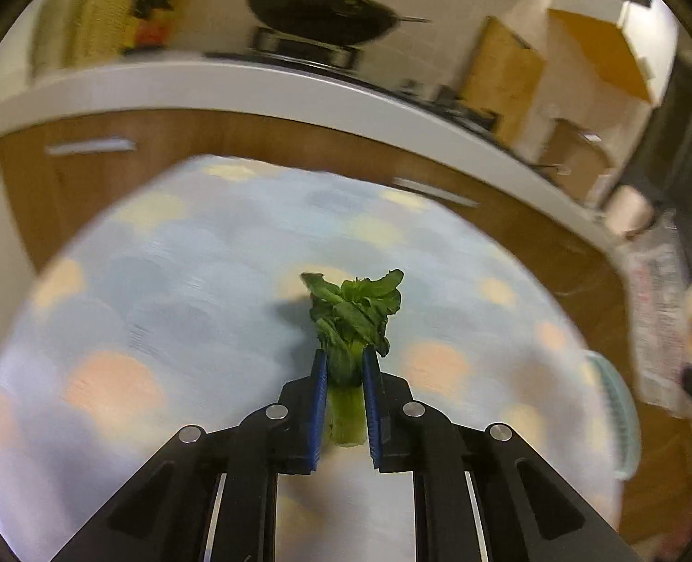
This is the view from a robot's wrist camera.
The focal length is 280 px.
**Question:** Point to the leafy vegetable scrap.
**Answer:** (354, 314)

